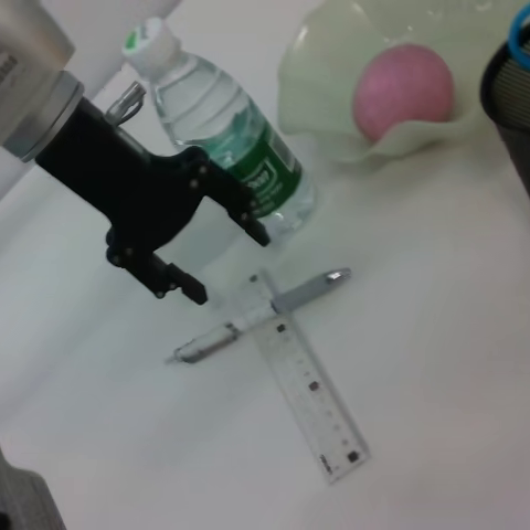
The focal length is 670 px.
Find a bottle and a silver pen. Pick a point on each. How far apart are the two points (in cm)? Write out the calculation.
Bottle: at (205, 110), depth ≈ 42.7 cm
Silver pen: at (286, 303), depth ≈ 44.6 cm
Offset across the image ≈ 13.5 cm
Depth offset = 44.6 - 42.7 = 1.9 cm
Straight-line distance = √(offset across the image² + depth offset²) = √(13.5² + 1.9²) = 13.6 cm
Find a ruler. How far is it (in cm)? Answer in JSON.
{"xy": [332, 436], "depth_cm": 37.7}
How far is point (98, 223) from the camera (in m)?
0.671
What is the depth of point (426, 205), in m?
0.430
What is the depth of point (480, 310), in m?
0.366
